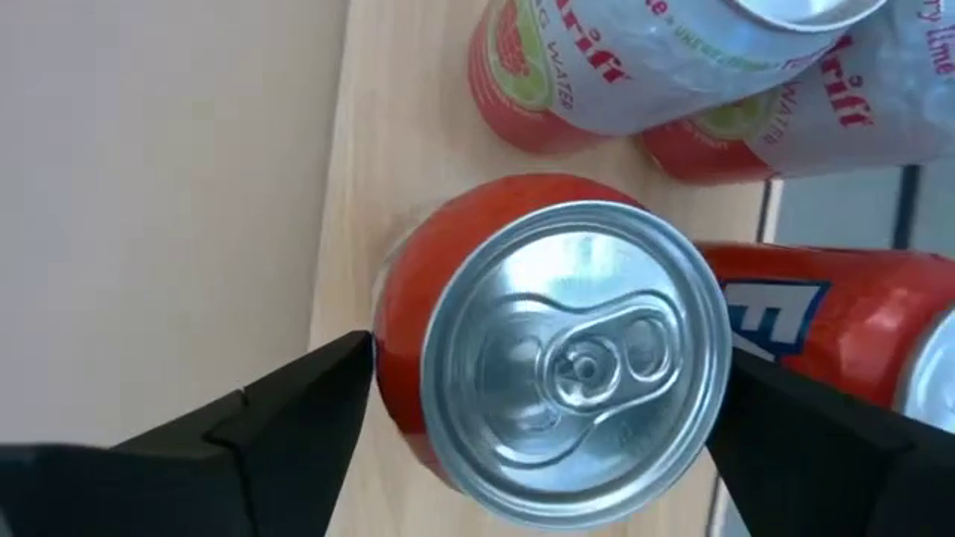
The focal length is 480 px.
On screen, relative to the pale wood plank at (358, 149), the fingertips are lower.
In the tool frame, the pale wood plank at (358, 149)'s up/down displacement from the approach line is 3.4 centimetres up.
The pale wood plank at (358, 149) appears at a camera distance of 18.6 centimetres.
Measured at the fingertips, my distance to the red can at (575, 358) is 3.1 centimetres.
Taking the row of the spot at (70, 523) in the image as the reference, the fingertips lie above it.
